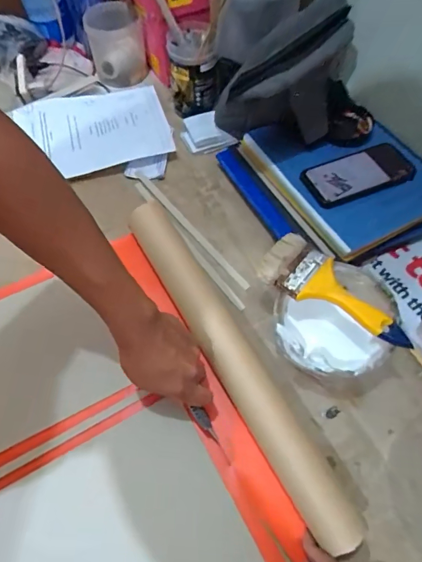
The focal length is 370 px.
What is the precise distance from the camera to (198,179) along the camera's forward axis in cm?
67.2

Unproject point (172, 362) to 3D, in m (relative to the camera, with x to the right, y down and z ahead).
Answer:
(-0.041, 0.087, 0.397)

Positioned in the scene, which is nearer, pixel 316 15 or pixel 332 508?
pixel 332 508

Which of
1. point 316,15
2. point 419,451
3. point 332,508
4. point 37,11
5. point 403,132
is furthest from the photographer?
point 37,11

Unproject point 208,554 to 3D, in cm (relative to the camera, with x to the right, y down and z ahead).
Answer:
(-0.3, 34.4, 47.5)

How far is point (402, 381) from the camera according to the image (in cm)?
48.9

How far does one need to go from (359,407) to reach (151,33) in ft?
2.524

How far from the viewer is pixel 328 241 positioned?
1.808ft

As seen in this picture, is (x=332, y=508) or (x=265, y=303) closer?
(x=332, y=508)

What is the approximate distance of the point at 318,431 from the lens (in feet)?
1.507

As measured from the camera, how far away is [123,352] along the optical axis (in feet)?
1.298

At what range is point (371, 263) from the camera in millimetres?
570

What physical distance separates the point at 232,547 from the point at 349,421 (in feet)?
0.715

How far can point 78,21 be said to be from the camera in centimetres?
82.0

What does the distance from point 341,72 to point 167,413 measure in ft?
2.035

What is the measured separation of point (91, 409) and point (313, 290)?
1.038 feet

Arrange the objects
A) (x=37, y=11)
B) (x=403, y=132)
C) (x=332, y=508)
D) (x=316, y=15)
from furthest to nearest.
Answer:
(x=37, y=11) > (x=403, y=132) > (x=316, y=15) > (x=332, y=508)

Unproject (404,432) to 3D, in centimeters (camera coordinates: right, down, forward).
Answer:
(23.5, 18.3, 46.1)

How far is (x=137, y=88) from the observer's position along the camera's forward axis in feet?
2.540

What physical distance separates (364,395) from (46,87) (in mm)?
830

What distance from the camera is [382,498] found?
1.401 ft

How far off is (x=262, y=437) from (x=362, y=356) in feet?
0.533

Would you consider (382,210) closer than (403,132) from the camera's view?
Yes
